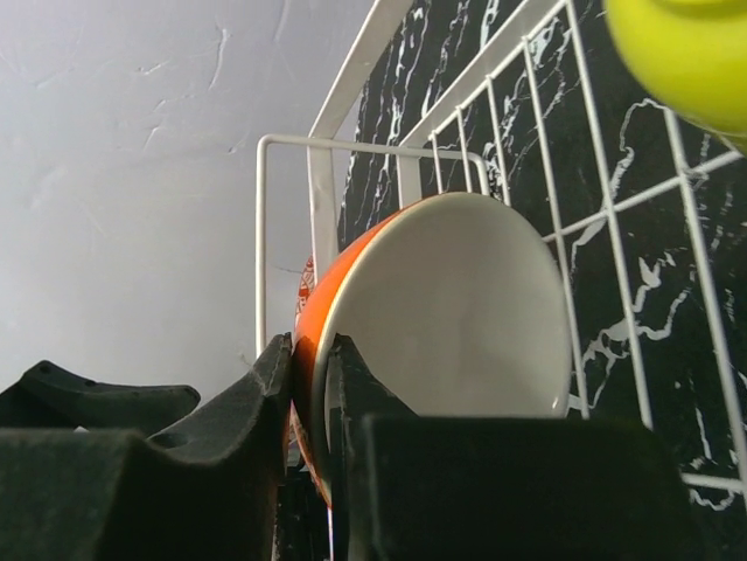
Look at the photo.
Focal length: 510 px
Input: Which side of the fingers is the yellow-green bowl at [728, 57] on, and how far over? Tell me briefly.
Output: Best guess: 0.075 m to the right.
Input: The yellow-green bowl at [728, 57] is how far from the camera? Tell me briefly.
Output: Around 0.086 m.
